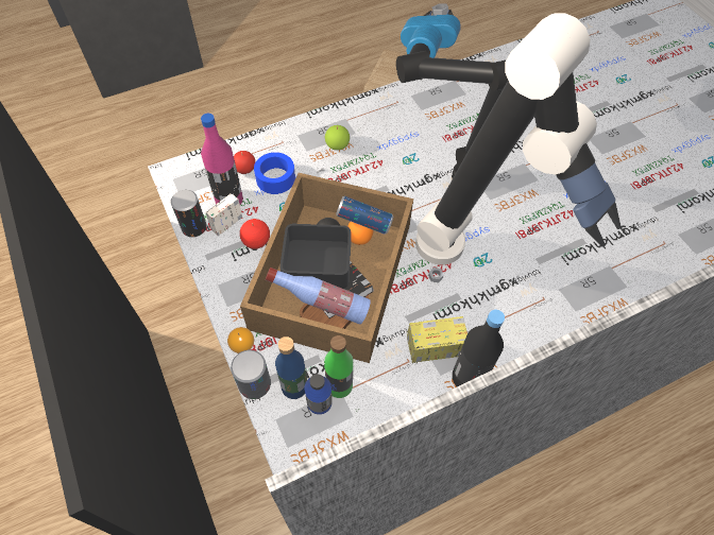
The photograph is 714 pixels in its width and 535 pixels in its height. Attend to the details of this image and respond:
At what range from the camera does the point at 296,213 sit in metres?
1.573

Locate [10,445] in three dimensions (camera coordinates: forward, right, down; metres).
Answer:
(2.134, -1.235, 0.633)

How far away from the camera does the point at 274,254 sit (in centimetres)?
145.9

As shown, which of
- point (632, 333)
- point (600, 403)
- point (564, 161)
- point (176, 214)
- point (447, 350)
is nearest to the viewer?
point (564, 161)

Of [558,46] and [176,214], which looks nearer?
[558,46]

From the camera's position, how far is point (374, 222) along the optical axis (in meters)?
1.470

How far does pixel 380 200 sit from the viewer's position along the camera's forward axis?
1.515 meters

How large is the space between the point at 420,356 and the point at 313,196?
0.508 metres

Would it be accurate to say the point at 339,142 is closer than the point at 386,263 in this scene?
No

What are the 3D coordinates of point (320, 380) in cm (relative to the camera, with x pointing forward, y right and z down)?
(123.4, -7.5, 23.0)

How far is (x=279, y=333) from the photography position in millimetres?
1398

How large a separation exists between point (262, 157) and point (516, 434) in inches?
38.93

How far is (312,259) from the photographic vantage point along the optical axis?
1.440m

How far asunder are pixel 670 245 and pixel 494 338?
2.314ft

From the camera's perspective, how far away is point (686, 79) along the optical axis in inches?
75.10

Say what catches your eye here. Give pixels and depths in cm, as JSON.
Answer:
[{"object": "bottle", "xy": [290, 369], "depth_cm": 121.9}, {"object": "box", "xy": [224, 214], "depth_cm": 153.7}, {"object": "bin", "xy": [318, 253], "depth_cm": 145.2}]

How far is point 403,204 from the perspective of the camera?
1505 millimetres

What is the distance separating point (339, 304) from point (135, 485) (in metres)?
0.538
